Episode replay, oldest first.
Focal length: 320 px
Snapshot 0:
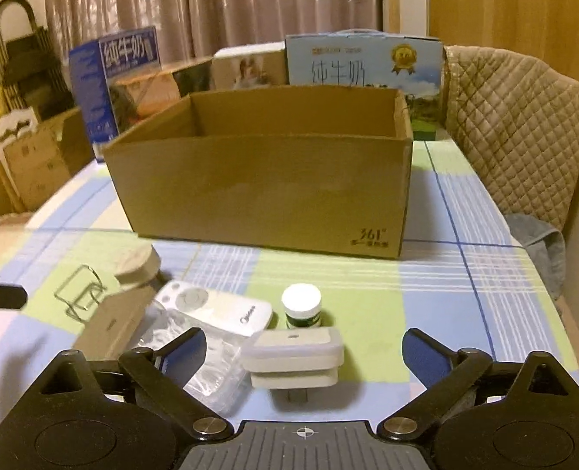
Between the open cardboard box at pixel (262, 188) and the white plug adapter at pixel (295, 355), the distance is 7 in.
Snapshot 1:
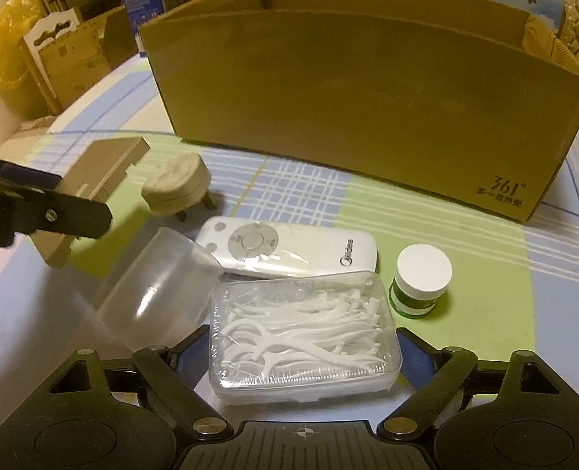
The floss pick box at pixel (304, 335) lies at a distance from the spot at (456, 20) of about 14 in.
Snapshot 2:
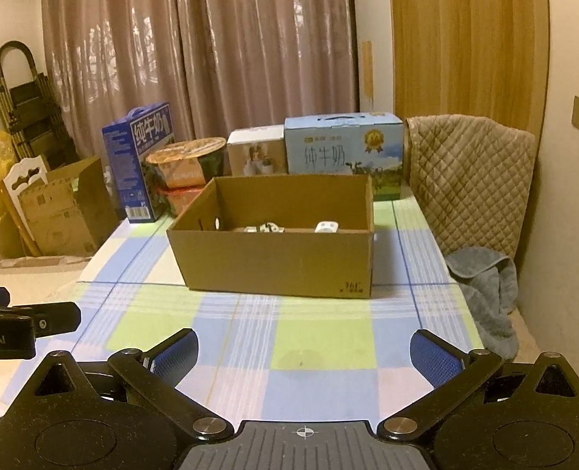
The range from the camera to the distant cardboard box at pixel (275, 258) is 19 in.
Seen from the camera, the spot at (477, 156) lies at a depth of 30 in.
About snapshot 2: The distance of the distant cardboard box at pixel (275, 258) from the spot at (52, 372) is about 17 in.
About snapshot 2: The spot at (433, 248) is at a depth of 24 in.
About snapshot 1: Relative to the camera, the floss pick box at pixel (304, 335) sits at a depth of 5 in.
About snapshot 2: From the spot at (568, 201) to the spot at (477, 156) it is 12 in.
